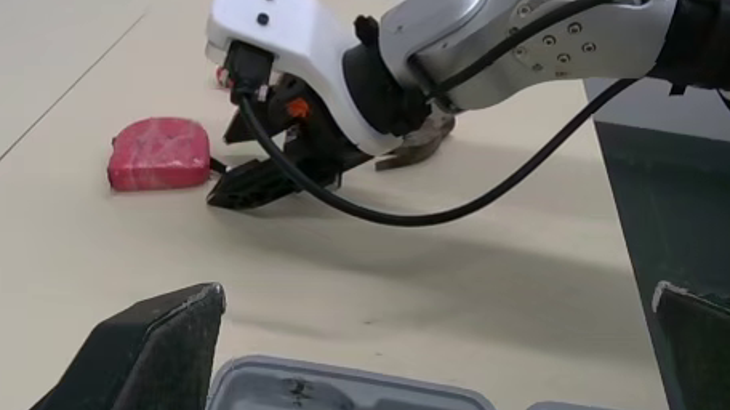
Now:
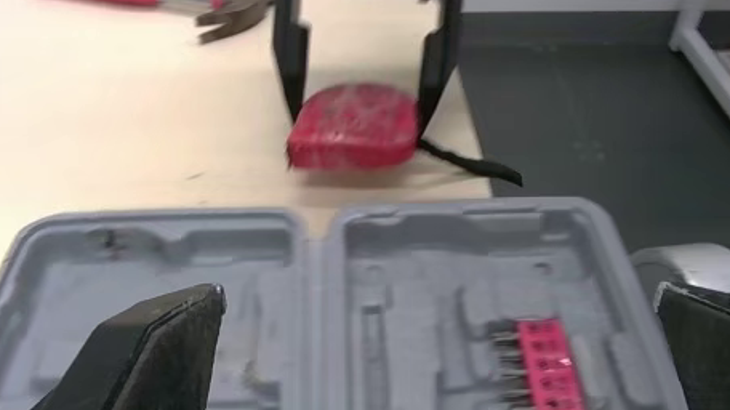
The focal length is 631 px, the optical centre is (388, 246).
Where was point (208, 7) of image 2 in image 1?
hidden
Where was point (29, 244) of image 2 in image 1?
[227, 381]
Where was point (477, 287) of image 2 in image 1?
out of view
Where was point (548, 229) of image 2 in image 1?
out of view
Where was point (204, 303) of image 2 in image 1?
on the gripper
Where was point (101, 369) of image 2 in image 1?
on the gripper
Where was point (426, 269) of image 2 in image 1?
out of view
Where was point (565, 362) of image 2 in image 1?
out of view
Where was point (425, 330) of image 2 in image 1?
out of view
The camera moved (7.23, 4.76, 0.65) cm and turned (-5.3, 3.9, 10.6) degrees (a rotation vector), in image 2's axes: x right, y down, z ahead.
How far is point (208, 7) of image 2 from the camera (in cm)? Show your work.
In image 1: hidden, so can't triangulate
Estimated depth: about 43.0 cm
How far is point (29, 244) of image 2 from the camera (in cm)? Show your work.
In image 1: (227, 381)
Lens distortion: small
Corrected for the turn = (227, 381) rotated by (5.3, -3.9, -10.6) degrees = (206, 354)
Shift in x = 206 - 29 = 177 px
Pixels from centre = 206 - 388 = -182 px
Depth = (focal length * move right - pixels from centre * move ahead) / shift = (631 * 7.23 - (-182) * 0.65) / 177 = (4562.13 - (-118.3)) / 177 = 4680.43 / 177 = 26.4 cm
